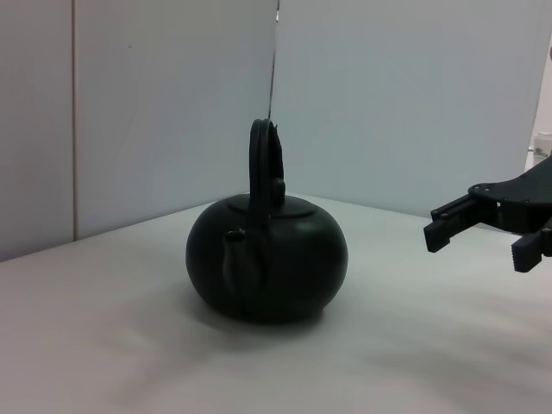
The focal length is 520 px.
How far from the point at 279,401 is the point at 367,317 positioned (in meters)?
0.143

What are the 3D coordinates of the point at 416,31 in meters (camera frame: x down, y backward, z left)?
(-0.249, -0.742, -0.204)

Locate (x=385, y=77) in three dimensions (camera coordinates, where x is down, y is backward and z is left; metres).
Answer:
(-0.194, -0.774, -0.170)

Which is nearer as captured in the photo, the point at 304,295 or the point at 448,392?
the point at 448,392

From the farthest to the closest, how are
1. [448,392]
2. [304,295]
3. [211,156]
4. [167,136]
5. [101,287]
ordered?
1. [211,156]
2. [167,136]
3. [101,287]
4. [304,295]
5. [448,392]

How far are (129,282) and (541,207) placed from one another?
0.333 metres

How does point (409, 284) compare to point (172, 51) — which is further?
point (172, 51)

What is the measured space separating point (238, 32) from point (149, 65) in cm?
18.6

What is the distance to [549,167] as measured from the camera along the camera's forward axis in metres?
0.359

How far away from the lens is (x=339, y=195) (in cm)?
84.6

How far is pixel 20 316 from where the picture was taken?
0.396 meters

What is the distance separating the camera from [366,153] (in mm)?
811

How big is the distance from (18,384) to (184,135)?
428mm

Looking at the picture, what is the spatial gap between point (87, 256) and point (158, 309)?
14.2 centimetres

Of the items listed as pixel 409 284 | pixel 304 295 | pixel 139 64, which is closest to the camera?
pixel 304 295

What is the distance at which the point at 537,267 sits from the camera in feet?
1.943

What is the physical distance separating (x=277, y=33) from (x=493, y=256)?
470mm

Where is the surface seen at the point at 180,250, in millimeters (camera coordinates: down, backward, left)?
(44, -564, 96)

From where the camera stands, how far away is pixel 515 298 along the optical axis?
498mm

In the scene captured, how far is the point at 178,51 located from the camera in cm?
64.7

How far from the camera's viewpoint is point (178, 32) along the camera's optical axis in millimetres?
641

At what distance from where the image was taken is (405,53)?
0.754m

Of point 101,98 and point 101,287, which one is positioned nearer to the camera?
point 101,287
